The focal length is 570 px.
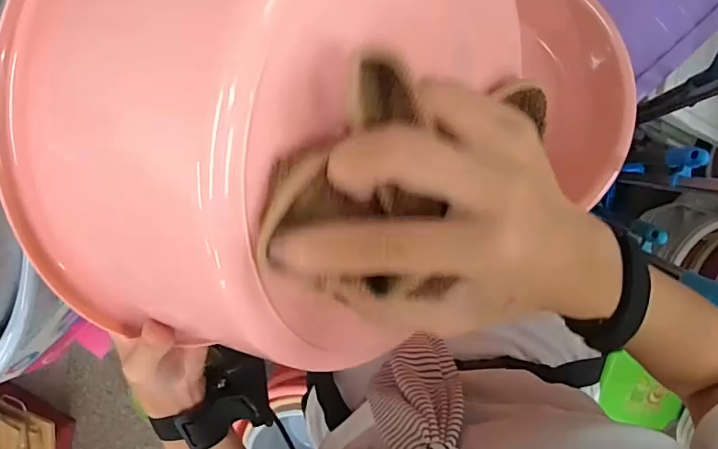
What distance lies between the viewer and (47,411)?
1397mm

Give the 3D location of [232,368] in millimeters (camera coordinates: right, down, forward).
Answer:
(-91, 108, 400)

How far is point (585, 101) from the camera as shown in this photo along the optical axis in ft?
2.032

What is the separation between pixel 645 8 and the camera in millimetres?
756

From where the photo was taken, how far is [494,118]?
20.9cm

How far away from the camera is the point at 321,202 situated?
0.209m

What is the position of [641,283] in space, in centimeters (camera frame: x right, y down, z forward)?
(14.4, 3.3, 26.0)

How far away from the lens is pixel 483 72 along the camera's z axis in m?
0.312

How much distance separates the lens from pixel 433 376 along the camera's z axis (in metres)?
0.396

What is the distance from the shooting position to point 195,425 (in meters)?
0.371

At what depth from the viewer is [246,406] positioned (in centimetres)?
37.5
